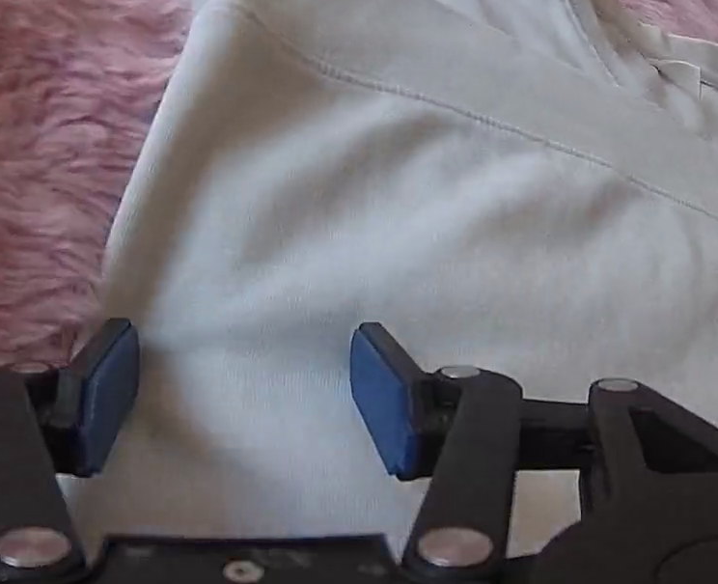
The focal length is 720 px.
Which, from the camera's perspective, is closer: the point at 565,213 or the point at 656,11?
the point at 565,213

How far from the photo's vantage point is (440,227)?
180mm

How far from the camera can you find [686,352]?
218mm

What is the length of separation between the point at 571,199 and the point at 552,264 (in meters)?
0.031

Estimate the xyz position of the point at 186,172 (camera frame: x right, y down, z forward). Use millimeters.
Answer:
(-39, -27, 158)

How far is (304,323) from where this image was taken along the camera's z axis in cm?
15.1

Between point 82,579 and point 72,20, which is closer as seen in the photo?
point 82,579

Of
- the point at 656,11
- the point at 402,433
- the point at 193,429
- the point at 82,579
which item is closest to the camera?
the point at 82,579

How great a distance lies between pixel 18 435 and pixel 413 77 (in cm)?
16.6

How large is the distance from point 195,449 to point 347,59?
12.1 centimetres

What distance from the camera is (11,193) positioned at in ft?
0.450

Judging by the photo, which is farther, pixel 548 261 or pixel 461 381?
pixel 548 261

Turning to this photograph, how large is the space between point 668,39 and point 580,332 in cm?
24.7

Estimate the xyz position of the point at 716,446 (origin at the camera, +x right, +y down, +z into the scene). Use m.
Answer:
(0.047, 0.021, 0.084)

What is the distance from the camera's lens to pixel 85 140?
0.502 feet

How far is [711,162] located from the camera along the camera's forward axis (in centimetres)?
29.4

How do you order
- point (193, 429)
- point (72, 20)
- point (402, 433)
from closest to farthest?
point (402, 433), point (193, 429), point (72, 20)

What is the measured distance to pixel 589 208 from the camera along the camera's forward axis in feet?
0.721

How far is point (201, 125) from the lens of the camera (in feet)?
0.539

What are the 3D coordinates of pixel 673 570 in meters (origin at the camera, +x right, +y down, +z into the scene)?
(0.031, 0.028, 0.061)

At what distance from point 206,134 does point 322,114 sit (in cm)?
3.4

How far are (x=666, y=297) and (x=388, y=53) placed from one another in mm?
120

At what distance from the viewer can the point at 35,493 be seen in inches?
2.71
